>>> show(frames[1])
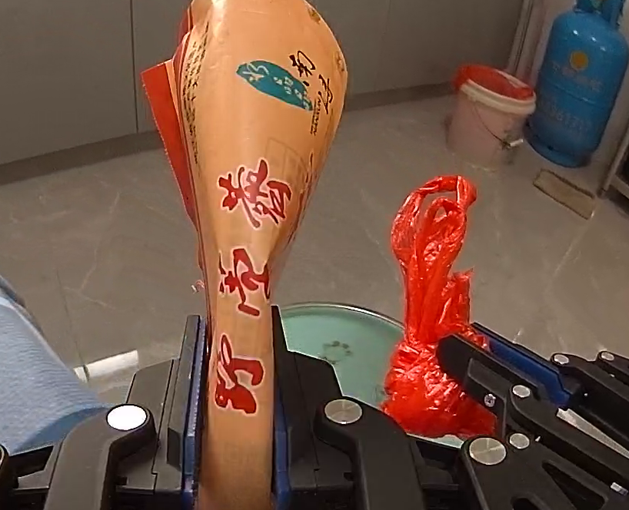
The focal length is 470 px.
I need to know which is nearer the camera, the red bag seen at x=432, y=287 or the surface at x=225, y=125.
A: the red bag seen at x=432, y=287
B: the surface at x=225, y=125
B
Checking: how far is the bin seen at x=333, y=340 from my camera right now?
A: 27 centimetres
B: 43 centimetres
B
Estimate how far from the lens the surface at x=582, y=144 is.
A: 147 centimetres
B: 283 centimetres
A
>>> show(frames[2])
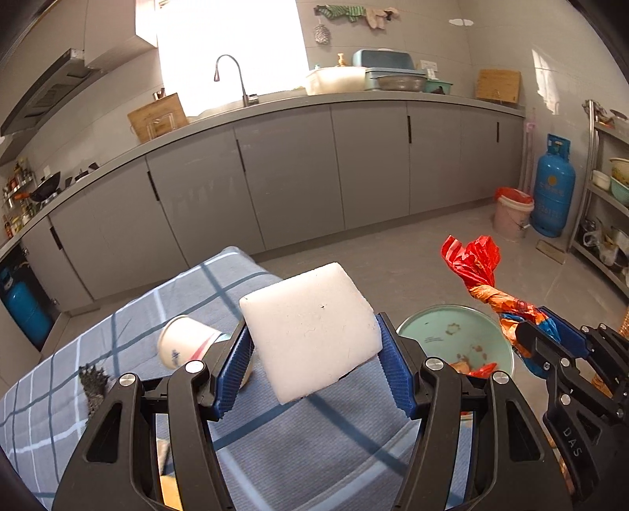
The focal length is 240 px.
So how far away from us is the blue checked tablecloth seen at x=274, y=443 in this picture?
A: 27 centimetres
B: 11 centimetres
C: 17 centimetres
C
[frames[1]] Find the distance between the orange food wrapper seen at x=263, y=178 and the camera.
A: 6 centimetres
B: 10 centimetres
B
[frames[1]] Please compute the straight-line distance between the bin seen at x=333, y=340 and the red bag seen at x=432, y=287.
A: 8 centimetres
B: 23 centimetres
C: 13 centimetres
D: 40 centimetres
B
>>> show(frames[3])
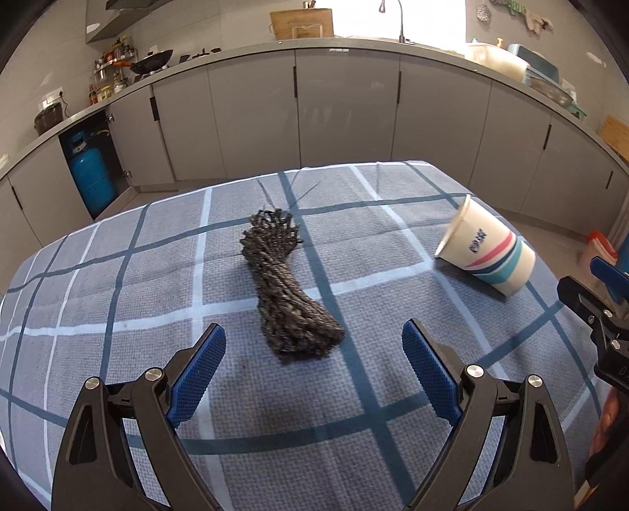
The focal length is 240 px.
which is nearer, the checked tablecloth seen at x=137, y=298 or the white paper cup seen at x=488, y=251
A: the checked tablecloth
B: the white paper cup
B
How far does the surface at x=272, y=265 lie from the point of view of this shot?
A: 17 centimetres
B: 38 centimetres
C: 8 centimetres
A
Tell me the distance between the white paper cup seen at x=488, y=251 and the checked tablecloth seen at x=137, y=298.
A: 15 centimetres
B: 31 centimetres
B
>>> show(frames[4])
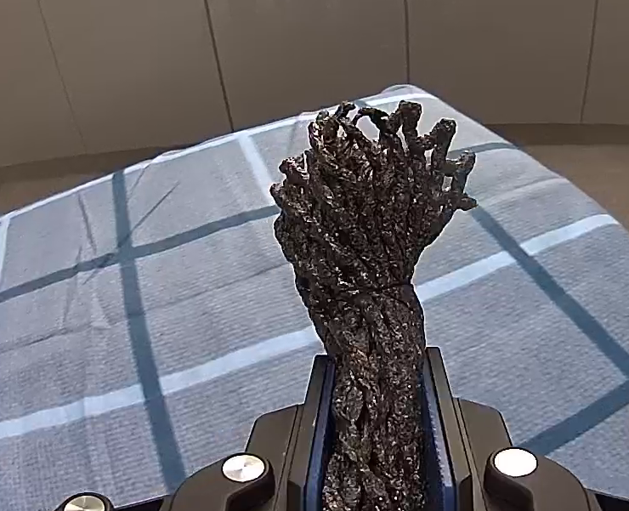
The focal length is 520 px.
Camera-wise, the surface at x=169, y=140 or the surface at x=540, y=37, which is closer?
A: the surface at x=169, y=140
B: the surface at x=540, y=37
B
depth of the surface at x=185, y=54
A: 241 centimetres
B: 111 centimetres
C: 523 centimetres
B
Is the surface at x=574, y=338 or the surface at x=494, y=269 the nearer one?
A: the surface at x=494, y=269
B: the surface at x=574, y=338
B
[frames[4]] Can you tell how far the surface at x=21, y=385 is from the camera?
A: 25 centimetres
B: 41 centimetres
A
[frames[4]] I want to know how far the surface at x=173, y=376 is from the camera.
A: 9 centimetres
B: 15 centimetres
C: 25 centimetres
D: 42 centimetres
C
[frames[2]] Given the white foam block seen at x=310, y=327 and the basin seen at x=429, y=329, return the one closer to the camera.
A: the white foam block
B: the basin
A
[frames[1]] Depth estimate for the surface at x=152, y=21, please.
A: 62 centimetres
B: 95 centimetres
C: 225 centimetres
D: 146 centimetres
B
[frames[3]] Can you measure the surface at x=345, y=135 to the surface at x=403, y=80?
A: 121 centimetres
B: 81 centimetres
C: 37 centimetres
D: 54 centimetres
C
